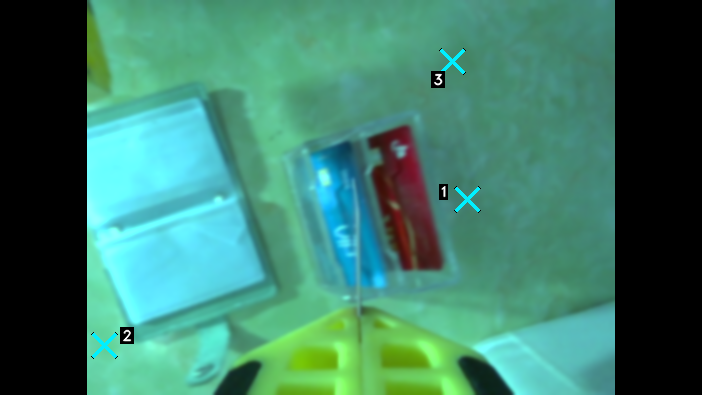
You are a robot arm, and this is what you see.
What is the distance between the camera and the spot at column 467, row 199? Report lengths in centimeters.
25.3 cm
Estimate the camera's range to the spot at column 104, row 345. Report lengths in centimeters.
22.5 cm
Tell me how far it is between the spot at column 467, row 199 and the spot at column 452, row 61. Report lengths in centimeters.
10.8 cm
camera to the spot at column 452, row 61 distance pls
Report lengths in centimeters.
24.4 cm
